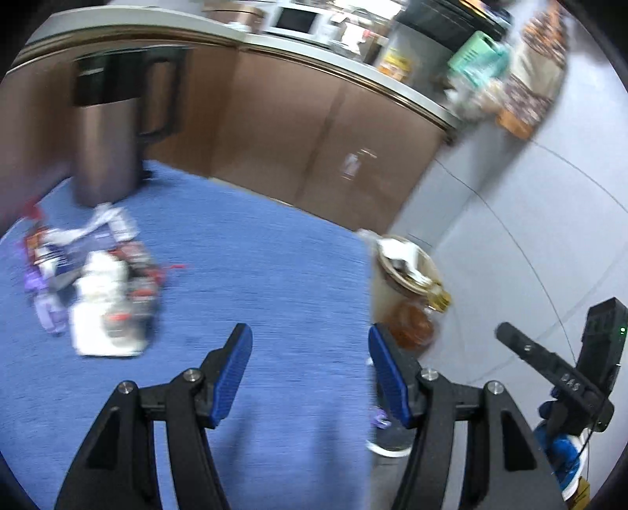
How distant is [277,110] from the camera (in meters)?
0.812

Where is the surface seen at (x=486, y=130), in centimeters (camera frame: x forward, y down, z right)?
(55.6, -45.0, 59.0)

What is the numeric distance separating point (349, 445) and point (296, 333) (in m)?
0.130

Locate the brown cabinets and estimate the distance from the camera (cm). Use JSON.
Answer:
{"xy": [298, 130], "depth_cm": 86.2}

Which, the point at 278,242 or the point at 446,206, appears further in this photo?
the point at 446,206

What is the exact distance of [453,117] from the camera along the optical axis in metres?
0.679

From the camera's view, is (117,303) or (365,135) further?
(365,135)

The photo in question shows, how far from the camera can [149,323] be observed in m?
0.194

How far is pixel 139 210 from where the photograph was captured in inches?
11.17

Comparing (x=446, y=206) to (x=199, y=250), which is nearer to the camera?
(x=199, y=250)

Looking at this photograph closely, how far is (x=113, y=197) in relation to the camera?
0.881ft

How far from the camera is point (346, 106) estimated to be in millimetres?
769

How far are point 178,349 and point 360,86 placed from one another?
0.952 metres

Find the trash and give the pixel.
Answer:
(94, 283)

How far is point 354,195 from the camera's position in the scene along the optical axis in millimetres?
1023

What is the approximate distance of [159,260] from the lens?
247mm

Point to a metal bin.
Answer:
(106,133)

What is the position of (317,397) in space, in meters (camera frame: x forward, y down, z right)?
(0.207, 0.128, 0.006)

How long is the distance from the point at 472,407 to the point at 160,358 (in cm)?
23.0

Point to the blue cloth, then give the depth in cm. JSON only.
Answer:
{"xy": [275, 275], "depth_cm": 29.8}

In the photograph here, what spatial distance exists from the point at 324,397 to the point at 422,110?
3.163 feet
